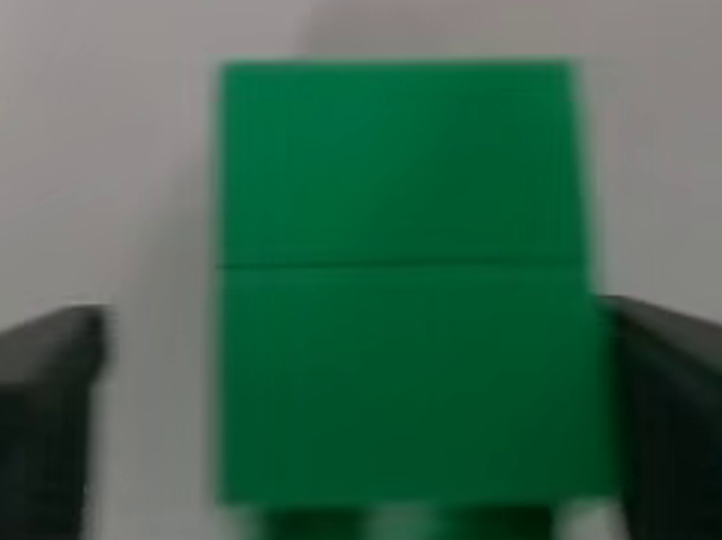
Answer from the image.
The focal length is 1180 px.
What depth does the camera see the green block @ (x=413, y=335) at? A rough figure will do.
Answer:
93 mm
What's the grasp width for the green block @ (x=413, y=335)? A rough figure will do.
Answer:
31 mm
